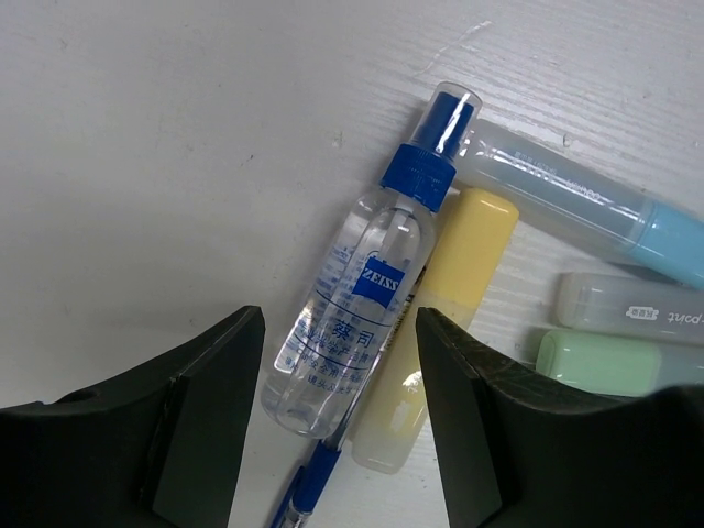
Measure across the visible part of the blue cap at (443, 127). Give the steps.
Actual span ≈ 4.0 cm
Edge pixels: (409, 196), (463, 88)
Span in pixels = sqrt((463 - 409)^2 + (196 - 88)^2) = 121 px
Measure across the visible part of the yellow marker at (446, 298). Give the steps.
Actual span ≈ 12.2 cm
Edge pixels: (368, 467), (494, 195)
Span in pixels = sqrt((494 - 368)^2 + (467 - 195)^2) = 300 px
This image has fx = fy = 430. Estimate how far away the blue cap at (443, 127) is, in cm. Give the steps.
Depth = focal length * actual span / span in pixels = 430 * 4.0 / 121 = 14.2 cm
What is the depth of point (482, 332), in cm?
17.7
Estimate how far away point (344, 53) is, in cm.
15.7
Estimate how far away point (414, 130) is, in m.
0.148
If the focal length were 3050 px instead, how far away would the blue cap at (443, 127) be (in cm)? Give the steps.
Depth = focal length * actual span / span in pixels = 3050 * 4.0 / 121 = 100.8 cm
